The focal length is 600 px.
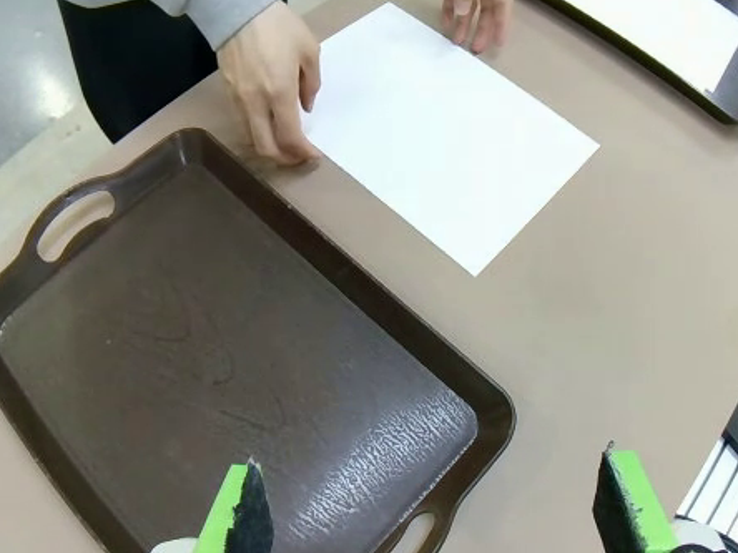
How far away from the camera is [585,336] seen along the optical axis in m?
0.483

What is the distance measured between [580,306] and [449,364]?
0.137 meters

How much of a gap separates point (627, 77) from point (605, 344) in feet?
1.105

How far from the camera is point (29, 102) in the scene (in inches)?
65.58

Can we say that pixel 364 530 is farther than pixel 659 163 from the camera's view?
No

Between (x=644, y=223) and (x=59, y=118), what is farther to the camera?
(x=59, y=118)

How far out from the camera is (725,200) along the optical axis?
0.557 metres

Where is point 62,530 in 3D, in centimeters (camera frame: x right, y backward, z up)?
(-24.0, -39.4, -19.2)

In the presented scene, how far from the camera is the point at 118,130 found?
841 millimetres

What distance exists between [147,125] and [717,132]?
620 millimetres

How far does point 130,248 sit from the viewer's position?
0.493m

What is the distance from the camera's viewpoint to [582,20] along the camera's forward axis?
642 millimetres

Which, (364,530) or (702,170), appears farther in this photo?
(702,170)

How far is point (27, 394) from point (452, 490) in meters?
0.345

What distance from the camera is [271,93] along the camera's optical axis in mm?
464

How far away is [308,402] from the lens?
444 millimetres

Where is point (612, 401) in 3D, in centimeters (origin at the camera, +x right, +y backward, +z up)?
(19.9, -45.9, -10.3)

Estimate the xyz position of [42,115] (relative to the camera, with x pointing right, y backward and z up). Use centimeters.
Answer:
(-102.2, -164.0, 49.8)

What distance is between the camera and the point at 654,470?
17.09 inches

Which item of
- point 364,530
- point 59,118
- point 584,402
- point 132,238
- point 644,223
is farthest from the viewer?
point 59,118

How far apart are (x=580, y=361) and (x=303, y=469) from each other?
0.240 m

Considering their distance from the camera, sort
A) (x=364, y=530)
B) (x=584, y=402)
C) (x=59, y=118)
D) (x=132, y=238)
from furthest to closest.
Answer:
(x=59, y=118) → (x=132, y=238) → (x=584, y=402) → (x=364, y=530)

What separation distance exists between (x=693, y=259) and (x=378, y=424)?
13.43 inches
